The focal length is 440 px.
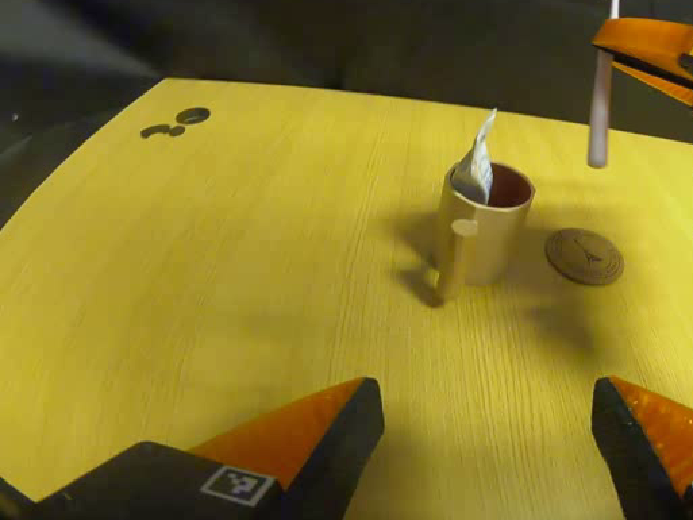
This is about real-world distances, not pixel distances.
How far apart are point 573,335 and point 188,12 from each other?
695mm

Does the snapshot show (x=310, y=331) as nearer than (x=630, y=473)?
No

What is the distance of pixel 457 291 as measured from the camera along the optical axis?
13.57 inches

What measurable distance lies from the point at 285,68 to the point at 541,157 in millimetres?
421

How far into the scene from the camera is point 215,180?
468 mm

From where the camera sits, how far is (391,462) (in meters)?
0.262

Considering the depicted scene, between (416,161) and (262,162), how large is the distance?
189 millimetres

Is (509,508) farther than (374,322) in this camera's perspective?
No

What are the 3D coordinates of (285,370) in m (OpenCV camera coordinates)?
(-0.049, 0.091, 0.309)

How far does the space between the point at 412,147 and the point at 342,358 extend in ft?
1.108

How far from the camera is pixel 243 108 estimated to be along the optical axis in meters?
0.587

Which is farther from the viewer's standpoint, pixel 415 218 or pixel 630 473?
pixel 415 218

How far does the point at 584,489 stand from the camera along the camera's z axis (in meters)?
0.230

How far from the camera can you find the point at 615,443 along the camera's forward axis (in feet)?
0.341

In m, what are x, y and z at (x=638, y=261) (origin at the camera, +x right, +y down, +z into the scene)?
(0.314, 0.011, 0.395)

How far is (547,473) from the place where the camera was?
24.6 cm

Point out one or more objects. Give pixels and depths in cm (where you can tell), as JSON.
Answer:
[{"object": "toothbrush", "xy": [601, 99]}, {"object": "desktop", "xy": [200, 295], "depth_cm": 35.4}, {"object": "coaster", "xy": [584, 255], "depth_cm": 40.1}, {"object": "cup", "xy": [486, 230]}, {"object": "toothpaste", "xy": [478, 166], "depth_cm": 30.9}]

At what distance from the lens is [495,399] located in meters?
0.295
